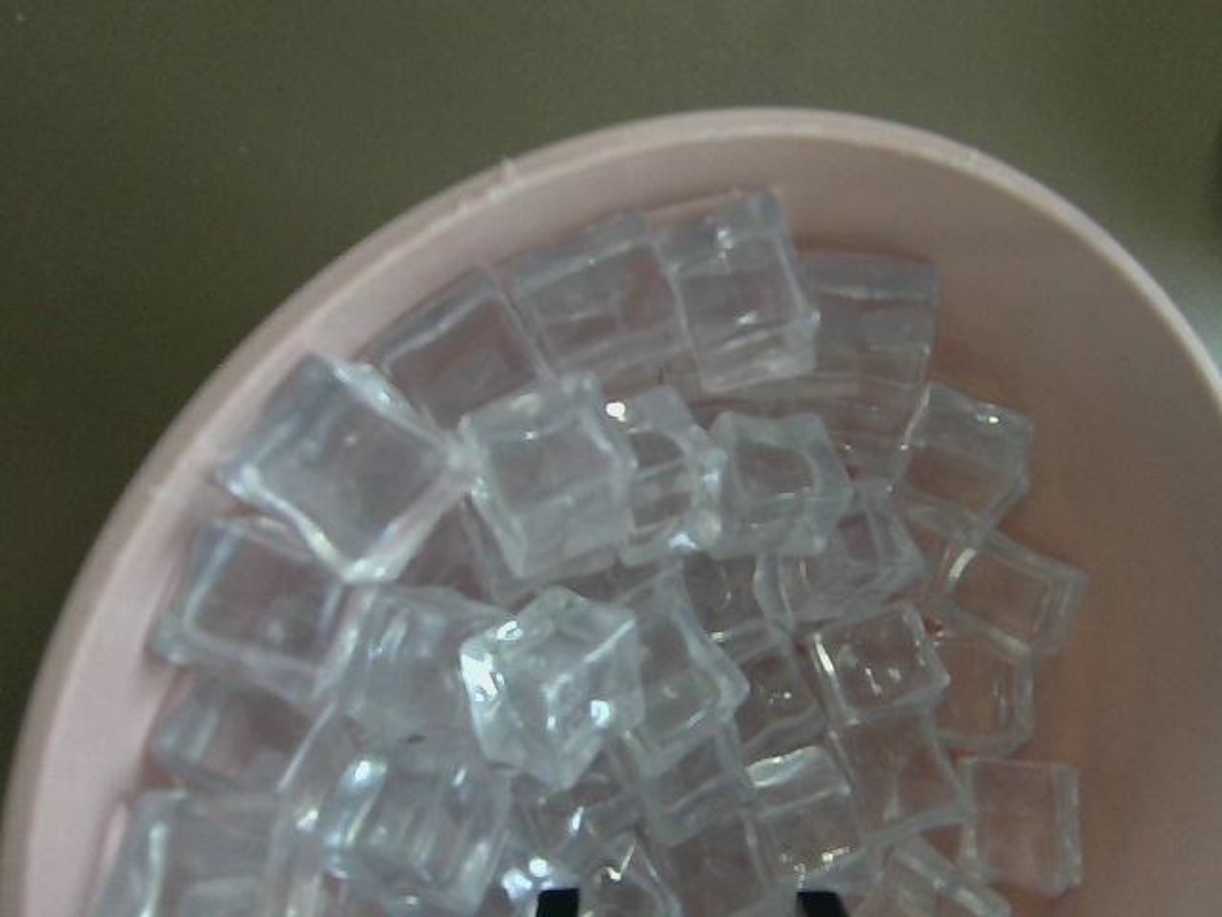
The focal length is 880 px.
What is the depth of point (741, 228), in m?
0.152
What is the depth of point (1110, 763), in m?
0.170
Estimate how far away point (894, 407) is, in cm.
17.1
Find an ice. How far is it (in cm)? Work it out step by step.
Position in the image: (337, 457)
Edge pixels: (266, 403), (430, 528)
Apparent span = √((430 − 266)² + (528 − 403)²) = 206 px
True span ≈ 3.1 cm
Depth = focal length × true span / apparent span = 880 × 3.1 / 206 = 13.2 cm
